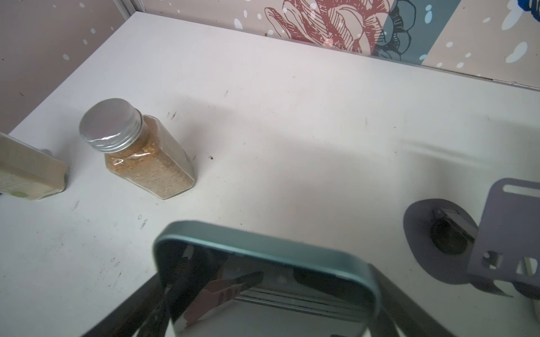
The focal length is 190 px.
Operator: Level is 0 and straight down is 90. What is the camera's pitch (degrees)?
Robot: 65
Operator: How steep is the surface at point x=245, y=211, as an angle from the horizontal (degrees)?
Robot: 0
